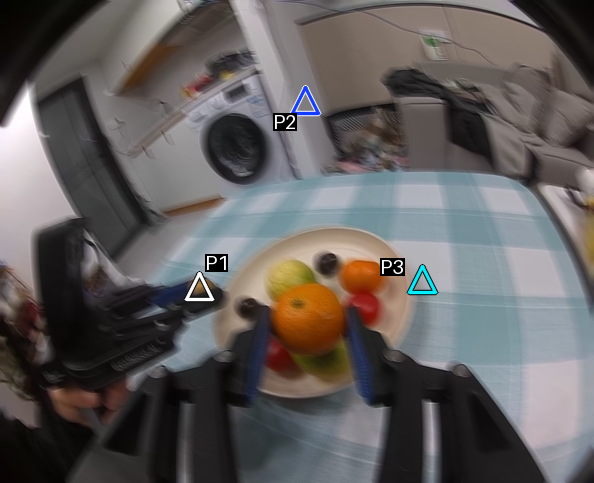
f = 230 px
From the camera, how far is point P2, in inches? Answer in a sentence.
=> I'd estimate 44.8 inches.
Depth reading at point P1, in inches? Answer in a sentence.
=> That's 7.5 inches.
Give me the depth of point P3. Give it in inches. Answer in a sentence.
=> I'd say 8.4 inches.
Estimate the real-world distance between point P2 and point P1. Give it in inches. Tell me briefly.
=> Roughly 53.5 inches in a straight line.
